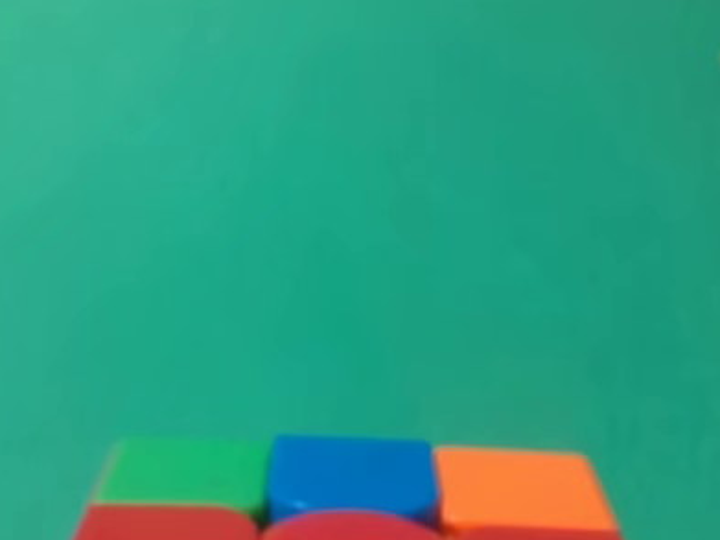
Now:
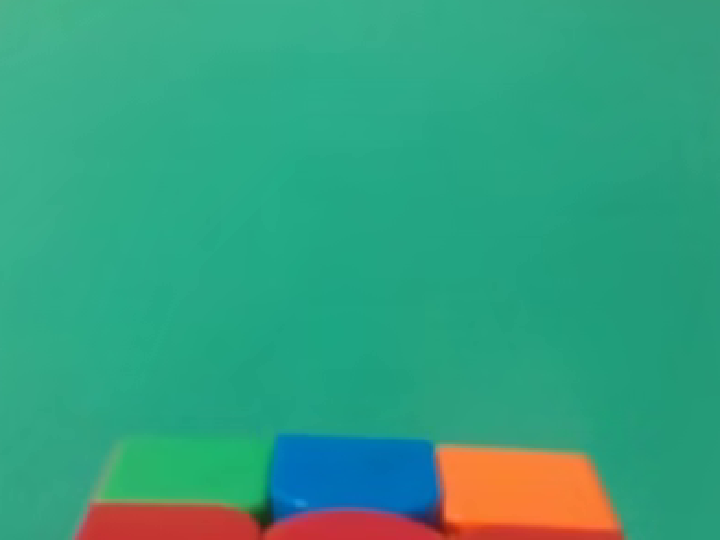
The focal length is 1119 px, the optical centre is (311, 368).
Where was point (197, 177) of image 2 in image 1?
[3, 209]
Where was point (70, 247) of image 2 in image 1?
out of view
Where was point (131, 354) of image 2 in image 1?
out of view
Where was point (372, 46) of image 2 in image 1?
[169, 73]
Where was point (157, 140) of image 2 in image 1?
out of view
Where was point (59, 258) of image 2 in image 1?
out of view
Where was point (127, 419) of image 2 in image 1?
out of view
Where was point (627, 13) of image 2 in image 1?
[404, 35]
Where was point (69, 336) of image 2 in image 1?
out of view
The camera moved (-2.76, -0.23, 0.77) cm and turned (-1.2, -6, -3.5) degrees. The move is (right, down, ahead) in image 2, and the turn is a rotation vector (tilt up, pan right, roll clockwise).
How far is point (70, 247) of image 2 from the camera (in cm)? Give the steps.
In image 1: out of view, so can't triangulate
Depth ≈ 52.2 cm
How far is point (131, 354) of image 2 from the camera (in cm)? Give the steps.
In image 1: out of view, so can't triangulate
Depth ≈ 48.8 cm
